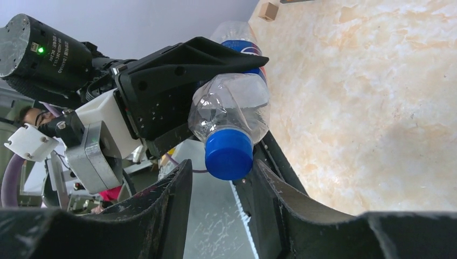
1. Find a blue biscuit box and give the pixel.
Blue biscuit box not found
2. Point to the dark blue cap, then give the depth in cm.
<228, 154>, 13.6 cm
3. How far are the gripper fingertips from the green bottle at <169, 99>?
No green bottle in this image
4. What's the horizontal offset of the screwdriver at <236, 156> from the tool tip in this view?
No screwdriver visible
